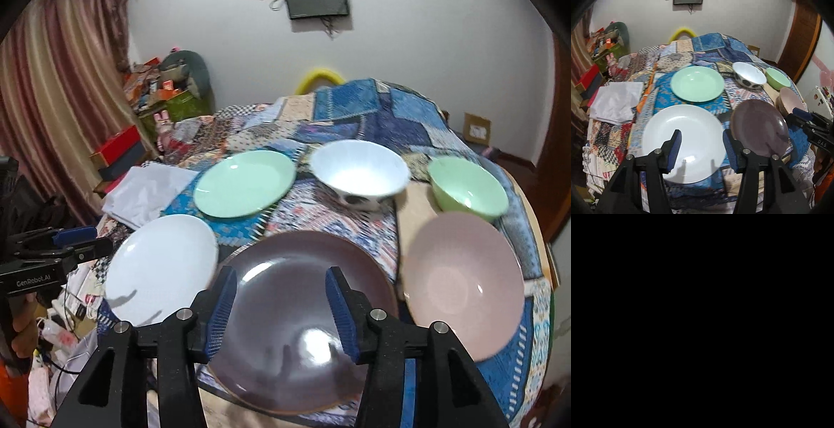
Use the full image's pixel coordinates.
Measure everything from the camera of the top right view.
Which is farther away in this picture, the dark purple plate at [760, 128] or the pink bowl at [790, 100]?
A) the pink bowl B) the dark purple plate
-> A)
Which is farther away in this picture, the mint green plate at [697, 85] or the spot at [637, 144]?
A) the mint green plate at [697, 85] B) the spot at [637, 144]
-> A)
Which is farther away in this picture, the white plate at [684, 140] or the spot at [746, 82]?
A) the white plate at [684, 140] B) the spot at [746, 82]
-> B)
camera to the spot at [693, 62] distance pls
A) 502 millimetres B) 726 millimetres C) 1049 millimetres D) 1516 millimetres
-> A)
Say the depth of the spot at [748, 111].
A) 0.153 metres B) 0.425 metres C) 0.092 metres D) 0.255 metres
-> D)
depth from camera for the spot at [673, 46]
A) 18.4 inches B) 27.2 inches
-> B)
